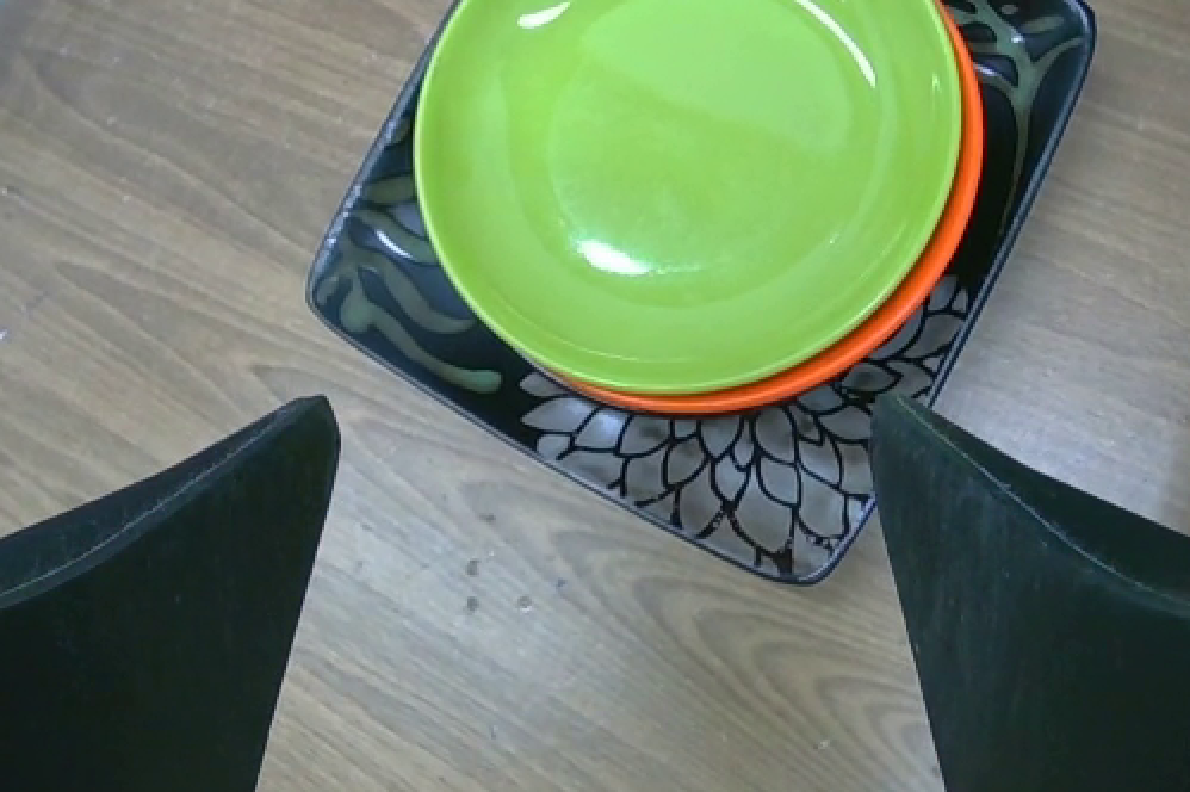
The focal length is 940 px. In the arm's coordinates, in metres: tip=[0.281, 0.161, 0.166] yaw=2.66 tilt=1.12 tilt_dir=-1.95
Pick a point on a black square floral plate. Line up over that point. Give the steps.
Black square floral plate: at (769, 487)
Where the gripper would land: (707, 469)
Gap right in the image ≈ 0.018 m
Gap up in the image ≈ -0.005 m
Image right, in the arm's axes = (cos(yaw), sin(yaw)) = (cos(2.66), sin(2.66)) = (-0.886, 0.463)
Image up, in the arm's axes = (-sin(yaw), cos(yaw)) = (-0.463, -0.886)
Move = gap right × image right + gap up × image up = 0.018 × (-0.886, 0.463) + (-0.005) × (-0.463, -0.886) = (-0.014, 0.013) m
Target = tip + move = (0.281, 0.161) + (-0.014, 0.013) = (0.267, 0.174) m
Distance to move = √((-0.014)² + 0.013²) = 0.019 m
Lined up already (within 0.02 m)? 0.019 < 0.02, so yes
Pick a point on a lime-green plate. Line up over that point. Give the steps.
Lime-green plate: at (685, 153)
Where the gripper would land: (707, 469)
Gap right in the image ≈ 0.000 m
Gap up in the image ≈ 0.086 m
Image right, in the arm's axes = (cos(yaw), sin(yaw)) = (cos(2.66), sin(2.66)) = (-0.886, 0.463)
Image up, in the arm's axes = (-sin(yaw), cos(yaw)) = (-0.463, -0.886)
Move = gap right × image right + gap up × image up = 0.000 × (-0.886, 0.463) + 0.086 × (-0.463, -0.886) = (-0.040, -0.076) m
Target = tip + move = (0.281, 0.161) + (-0.040, -0.076) = (0.241, 0.085) m
Distance to move = √((-0.040)² + (-0.076)²) = 0.086 m
Lined up already (within 0.02 m)? 0.086 ≥ 0.02, so no
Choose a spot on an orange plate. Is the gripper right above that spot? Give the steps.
Orange plate: at (885, 320)
Where the gripper would land: (707, 469)
Gap right in the image ≈ 0.052 m
Gap up in the image ≈ 0.033 m
Image right, in the arm's axes = (cos(yaw), sin(yaw)) = (cos(2.66), sin(2.66)) = (-0.886, 0.463)
Image up, in the arm's axes = (-sin(yaw), cos(yaw)) = (-0.463, -0.886)
Move = gap right × image right + gap up × image up = 0.052 × (-0.886, 0.463) + 0.033 × (-0.463, -0.886) = (-0.061, -0.005) m
Target = tip + move = (0.281, 0.161) + (-0.061, -0.005) = (0.220, 0.156) m
Distance to move = √((-0.061)² + (-0.005)²) = 0.061 m
Lined up (within 0.02 m)? 0.061 ≥ 0.02, so no
